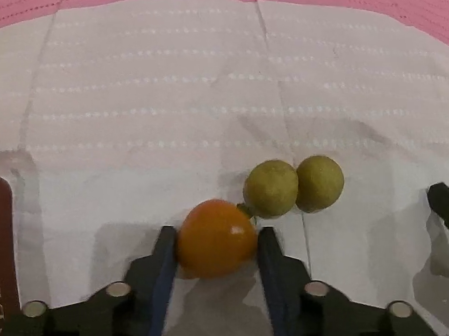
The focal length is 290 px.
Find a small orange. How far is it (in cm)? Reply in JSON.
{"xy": [216, 234], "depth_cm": 10.4}
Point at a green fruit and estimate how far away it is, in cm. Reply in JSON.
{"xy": [270, 188], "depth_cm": 12.1}
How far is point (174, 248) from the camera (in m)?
0.110
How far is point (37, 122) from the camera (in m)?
0.145
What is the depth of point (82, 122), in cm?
14.7
